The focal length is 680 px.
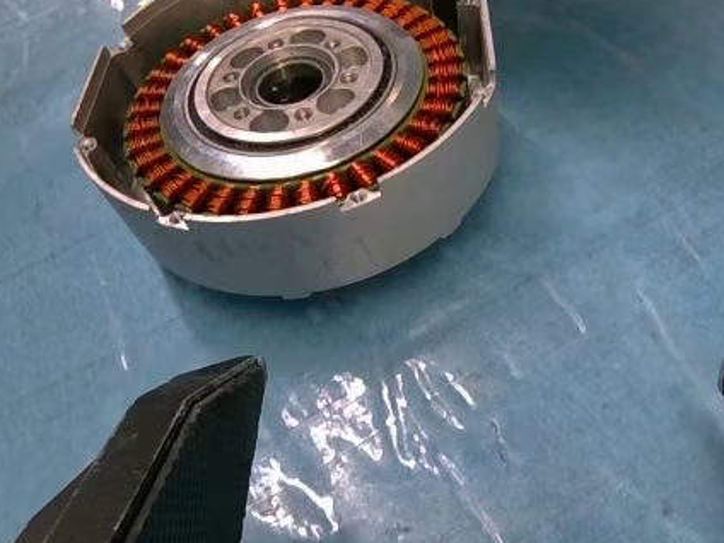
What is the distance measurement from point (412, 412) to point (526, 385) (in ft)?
0.076

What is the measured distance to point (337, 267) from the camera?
133 mm

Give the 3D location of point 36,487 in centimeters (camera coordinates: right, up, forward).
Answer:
(-6.6, -4.4, 14.0)

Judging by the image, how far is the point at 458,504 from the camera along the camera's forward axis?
4.68 inches

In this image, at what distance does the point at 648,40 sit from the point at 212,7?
117 millimetres

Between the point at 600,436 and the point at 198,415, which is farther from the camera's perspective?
the point at 600,436

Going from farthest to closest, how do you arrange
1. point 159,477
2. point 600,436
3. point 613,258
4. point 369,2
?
point 369,2 → point 613,258 → point 600,436 → point 159,477

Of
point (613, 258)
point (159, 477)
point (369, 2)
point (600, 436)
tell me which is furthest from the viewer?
point (369, 2)

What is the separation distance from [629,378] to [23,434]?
0.417 ft

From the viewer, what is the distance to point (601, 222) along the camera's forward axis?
14.9 cm

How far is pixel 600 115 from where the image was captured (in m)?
0.169

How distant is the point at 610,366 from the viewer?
0.421 feet

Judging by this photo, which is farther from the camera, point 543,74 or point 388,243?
point 543,74

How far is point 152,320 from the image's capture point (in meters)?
0.160

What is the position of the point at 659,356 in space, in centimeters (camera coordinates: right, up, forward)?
(5.8, -1.6, 12.7)

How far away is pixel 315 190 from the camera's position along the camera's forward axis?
135 mm

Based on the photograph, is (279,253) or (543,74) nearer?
(279,253)

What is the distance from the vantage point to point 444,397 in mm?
132

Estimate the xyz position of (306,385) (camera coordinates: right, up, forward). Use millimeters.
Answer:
(-11, -24, 141)

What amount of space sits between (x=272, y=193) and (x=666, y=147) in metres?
0.095

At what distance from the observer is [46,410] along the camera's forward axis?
0.497ft

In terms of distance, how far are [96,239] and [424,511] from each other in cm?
11.2
